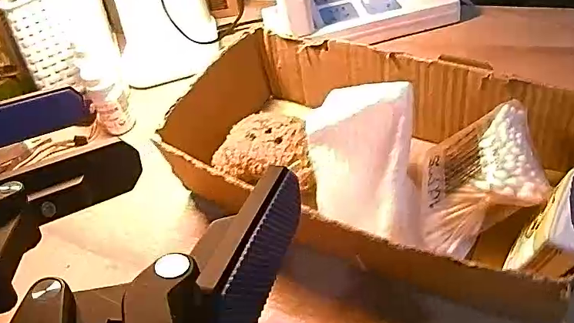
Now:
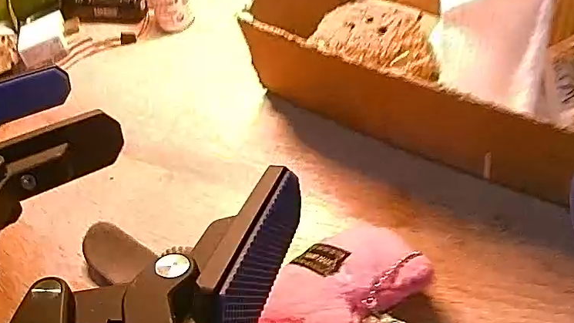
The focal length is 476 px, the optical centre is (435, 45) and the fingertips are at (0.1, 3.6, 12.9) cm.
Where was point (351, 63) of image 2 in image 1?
[233, 183]
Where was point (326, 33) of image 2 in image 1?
[231, 145]
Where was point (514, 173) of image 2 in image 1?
[385, 270]
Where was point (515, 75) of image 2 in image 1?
[379, 186]
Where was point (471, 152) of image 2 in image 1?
[344, 253]
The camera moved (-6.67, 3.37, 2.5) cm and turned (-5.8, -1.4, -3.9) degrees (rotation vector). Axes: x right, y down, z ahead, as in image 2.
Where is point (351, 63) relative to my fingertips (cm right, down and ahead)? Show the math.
Same point in image 1: (233, 183)
Lens distortion: too large to triangulate
Depth by eye ≈ 20.6 cm
Right of the camera = (x − centre x) × depth / focal length = (351 − 435) × 20.6 / 476 = -3.6 cm
Down from the camera = (y − centre y) × depth / focal length = (63 − 45) × 20.6 / 476 = 0.8 cm
Offset = (right, down, depth) − fingertips = (-3.6, 0.8, 20.6) − (0.1, 3.6, 12.9) = (-3.7, -2.8, 7.7) cm
Is that point where the fingertips would close? no
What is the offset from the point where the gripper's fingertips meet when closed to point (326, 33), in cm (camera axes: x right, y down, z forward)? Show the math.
Same point in image 1: (231, 145)
Lens distortion: too large to triangulate
Depth by eye ≈ 27.1 cm
Right of the camera = (x − centre x) × depth / focal length = (326 − 435) × 27.1 / 476 = -6.2 cm
Down from the camera = (y − centre y) × depth / focal length = (33 − 45) × 27.1 / 476 = -0.7 cm
Offset = (right, down, depth) − fingertips = (-6.2, -0.7, 27.1) − (0.1, 3.6, 12.9) = (-6.3, -4.3, 14.2) cm
Is that point where the fingertips would close? no
